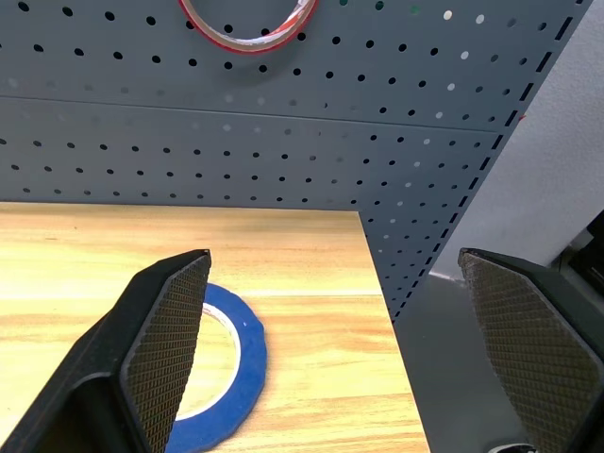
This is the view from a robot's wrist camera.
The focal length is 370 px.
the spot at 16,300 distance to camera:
24.9 centimetres
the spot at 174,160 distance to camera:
31.5 centimetres
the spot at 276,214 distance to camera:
35.7 centimetres
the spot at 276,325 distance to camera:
26.5 centimetres
